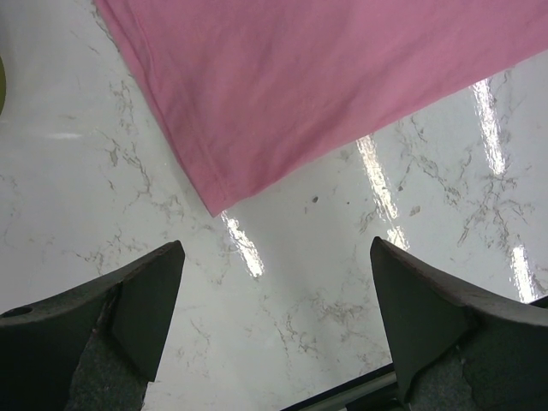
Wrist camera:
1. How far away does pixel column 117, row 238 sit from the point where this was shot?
I'd estimate 10.4in.
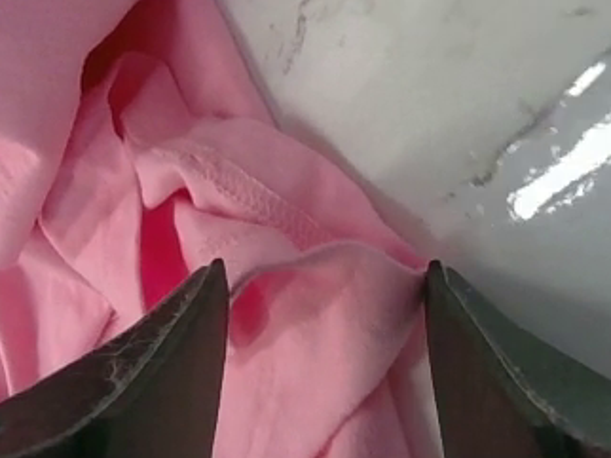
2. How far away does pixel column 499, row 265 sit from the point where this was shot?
I'd estimate 5.6in.
